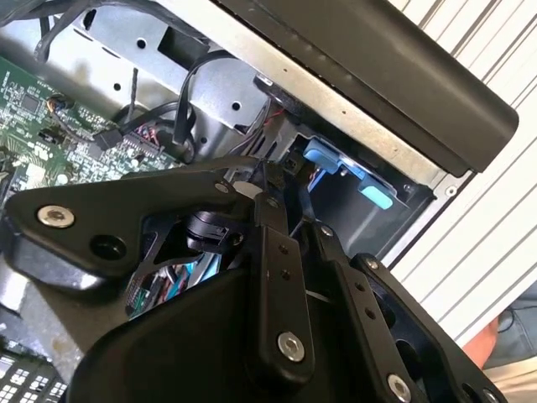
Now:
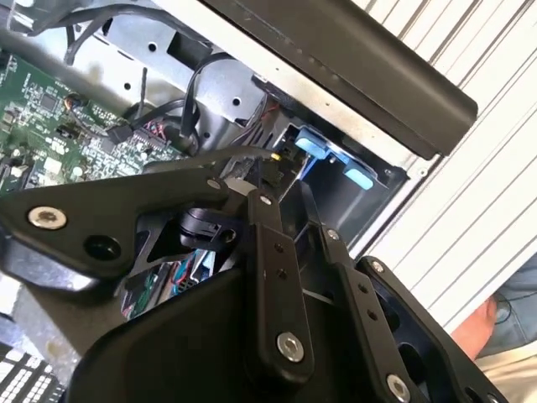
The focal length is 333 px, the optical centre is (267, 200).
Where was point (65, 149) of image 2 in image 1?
[49, 155]
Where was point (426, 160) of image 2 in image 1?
[456, 178]
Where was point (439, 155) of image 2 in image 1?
[471, 172]
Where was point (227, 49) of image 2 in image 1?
[227, 46]
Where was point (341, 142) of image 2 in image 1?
[357, 155]
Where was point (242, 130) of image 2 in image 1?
[243, 138]
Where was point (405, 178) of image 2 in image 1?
[431, 197]
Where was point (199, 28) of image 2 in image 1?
[192, 21]
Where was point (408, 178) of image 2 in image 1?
[434, 197]
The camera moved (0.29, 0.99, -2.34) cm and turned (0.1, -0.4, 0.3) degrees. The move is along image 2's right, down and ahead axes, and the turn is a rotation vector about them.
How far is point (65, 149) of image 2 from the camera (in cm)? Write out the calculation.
Same point in image 1: (49, 155)
Lens distortion: small
With the camera's turn undone = (49, 155) rotated by (-0.1, 0.4, -0.3) degrees = (52, 157)
Parallax in x = 52 - 65 = -13 px
Pixels from centre = 52 - 267 = -215 px
Depth = (focal length × move right - pixels from centre × move ahead) / parallax = (333 × 0.29 - (-215) × (-2.34)) / (-13) = (96.57 - 503.1) / (-13) = -406.53 / (-13) = 31.3 cm
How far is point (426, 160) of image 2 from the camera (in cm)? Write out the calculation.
Same point in image 1: (456, 178)
Lens distortion: small
With the camera's turn undone = (456, 178) rotated by (-0.1, 0.4, -0.3) degrees = (459, 177)
Parallax in x = 459 - 426 = 33 px
Pixels from centre = 459 - 267 = 192 px
Depth = (focal length × move right - pixels from centre × move ahead) / parallax = (333 × 0.29 - 192 × (-2.34)) / 33 = (96.57 - (-449.28)) / 33 = 545.85 / 33 = 16.5 cm
